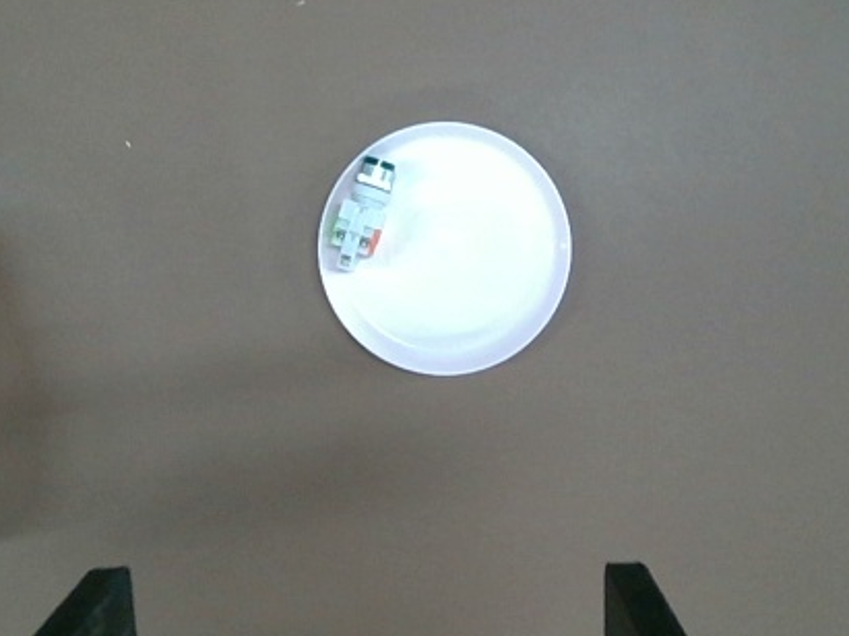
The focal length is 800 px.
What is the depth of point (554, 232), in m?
0.591
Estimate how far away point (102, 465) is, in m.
0.619
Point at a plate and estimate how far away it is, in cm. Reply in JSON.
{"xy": [461, 285], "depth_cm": 60.0}
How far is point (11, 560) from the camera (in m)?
0.626
